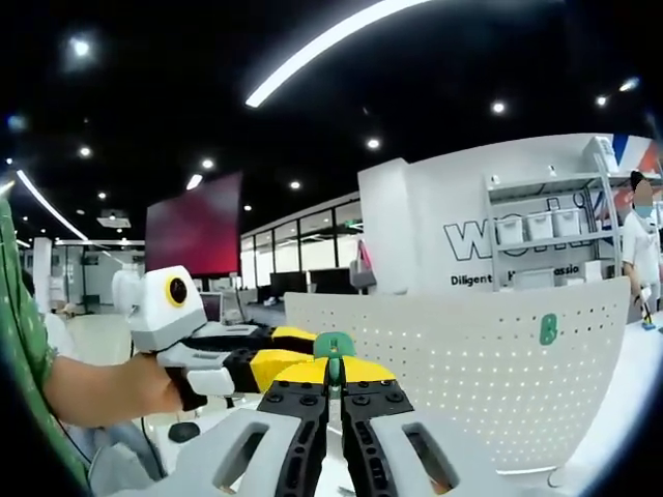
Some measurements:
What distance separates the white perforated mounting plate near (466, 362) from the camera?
Approx. 0.25m.
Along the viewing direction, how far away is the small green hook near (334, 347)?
Approx. 0.13m.
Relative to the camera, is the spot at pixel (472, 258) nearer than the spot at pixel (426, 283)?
Yes.
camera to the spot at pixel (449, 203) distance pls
Approx. 2.40m.
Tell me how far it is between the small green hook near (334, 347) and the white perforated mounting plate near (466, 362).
Approx. 0.25m.
